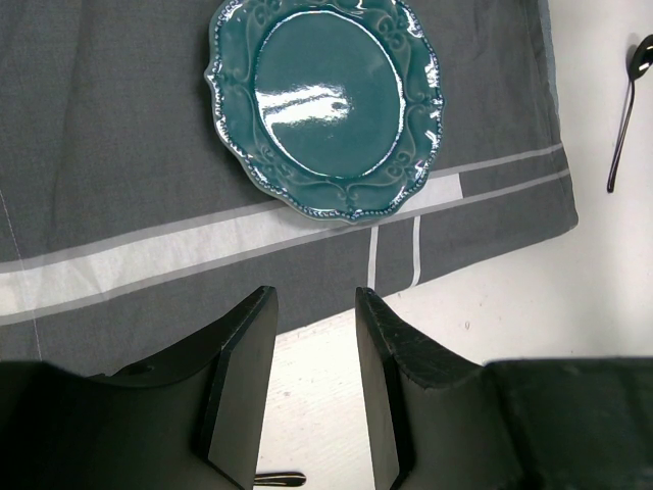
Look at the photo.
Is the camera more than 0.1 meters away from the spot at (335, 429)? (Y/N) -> Y.
